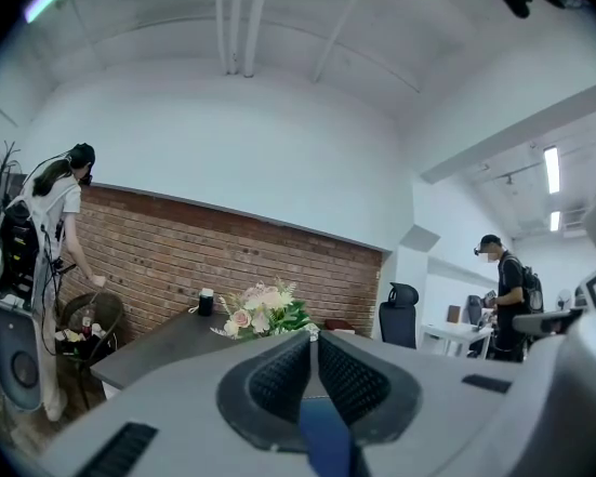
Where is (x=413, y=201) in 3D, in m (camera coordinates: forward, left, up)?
(1.099, -0.914, 0.307)

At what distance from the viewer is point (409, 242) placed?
1186 mm

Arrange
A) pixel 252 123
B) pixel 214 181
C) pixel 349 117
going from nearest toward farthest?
1. pixel 214 181
2. pixel 252 123
3. pixel 349 117

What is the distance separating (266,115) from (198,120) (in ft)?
1.756

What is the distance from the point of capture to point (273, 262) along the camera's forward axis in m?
1.128

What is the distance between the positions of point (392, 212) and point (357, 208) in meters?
0.375

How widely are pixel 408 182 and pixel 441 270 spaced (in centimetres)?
118.3

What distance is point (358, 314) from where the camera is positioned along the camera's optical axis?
3.971 feet

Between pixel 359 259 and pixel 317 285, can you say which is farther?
pixel 359 259

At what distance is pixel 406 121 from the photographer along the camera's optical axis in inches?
55.62

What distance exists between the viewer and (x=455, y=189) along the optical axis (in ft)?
5.402

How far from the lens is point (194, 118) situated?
3.320ft

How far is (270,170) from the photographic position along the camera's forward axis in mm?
1084

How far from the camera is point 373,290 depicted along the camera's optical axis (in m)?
1.281

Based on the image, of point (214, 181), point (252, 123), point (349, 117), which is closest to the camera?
point (214, 181)

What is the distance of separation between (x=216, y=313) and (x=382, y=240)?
4.363ft

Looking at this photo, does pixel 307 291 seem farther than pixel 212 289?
Yes

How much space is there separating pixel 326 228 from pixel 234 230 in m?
0.638

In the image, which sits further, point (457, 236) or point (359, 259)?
point (457, 236)

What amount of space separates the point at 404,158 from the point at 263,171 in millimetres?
1432

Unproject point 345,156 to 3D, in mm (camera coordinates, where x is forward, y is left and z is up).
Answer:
(1255, -389, 699)

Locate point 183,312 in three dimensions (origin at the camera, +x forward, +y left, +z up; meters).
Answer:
(0.812, 0.688, -0.424)

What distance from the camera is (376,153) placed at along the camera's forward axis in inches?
53.58
